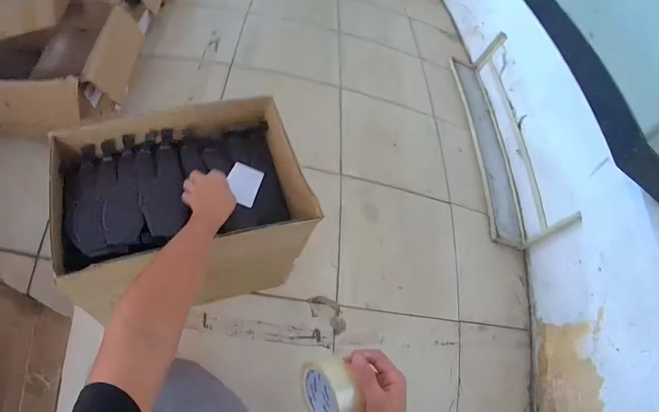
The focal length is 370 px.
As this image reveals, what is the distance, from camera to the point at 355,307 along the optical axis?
36.60 inches

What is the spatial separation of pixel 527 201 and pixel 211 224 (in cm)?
121.0

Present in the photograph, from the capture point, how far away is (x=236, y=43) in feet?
4.23

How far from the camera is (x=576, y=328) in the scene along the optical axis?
36.06 inches

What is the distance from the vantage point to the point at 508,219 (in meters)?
1.24

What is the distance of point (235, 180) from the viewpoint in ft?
2.25

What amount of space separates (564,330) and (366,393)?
0.92 m

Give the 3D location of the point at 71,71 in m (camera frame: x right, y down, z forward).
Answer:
(-0.636, -0.386, 0.740)

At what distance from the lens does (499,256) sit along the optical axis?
119.8 centimetres

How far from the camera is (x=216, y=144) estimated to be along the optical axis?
27.69 inches

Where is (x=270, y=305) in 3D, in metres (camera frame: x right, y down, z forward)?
(-0.141, 0.242, 0.868)

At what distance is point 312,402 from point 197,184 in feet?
1.29

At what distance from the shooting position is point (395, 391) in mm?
405

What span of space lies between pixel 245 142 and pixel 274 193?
0.415 ft

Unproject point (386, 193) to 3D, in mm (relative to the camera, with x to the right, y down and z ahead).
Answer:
(178, -41, 1157)

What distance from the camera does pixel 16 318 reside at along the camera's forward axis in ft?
1.44
